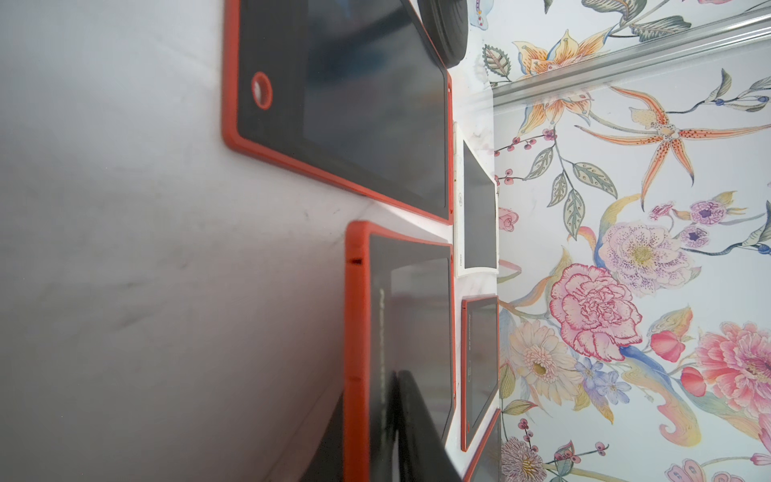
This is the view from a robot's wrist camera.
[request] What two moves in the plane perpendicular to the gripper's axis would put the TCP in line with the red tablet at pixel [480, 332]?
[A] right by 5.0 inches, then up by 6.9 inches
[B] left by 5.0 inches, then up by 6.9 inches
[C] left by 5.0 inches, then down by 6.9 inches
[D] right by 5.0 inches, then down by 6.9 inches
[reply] D
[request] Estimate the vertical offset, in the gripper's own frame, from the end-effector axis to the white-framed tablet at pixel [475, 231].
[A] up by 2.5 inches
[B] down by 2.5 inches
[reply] B
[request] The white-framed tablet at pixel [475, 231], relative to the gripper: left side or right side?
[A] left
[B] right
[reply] B
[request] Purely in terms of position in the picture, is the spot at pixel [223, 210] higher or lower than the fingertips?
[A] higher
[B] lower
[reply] A
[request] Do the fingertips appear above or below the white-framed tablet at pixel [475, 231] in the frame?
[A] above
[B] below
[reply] B
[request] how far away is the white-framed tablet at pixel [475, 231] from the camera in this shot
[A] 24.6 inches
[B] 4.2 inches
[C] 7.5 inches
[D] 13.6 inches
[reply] D
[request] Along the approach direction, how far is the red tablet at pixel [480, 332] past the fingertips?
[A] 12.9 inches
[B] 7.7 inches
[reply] B
